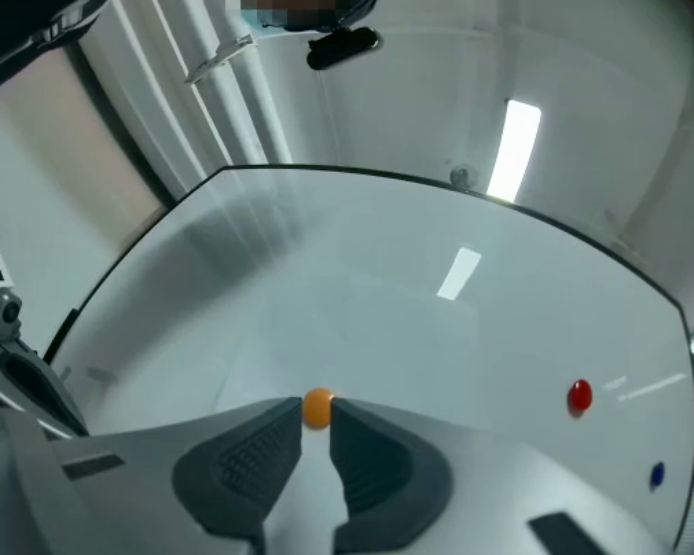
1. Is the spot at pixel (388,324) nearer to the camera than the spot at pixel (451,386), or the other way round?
The spot at pixel (451,386)
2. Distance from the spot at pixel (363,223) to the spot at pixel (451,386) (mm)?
225 mm
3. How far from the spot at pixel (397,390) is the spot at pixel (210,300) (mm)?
243 mm
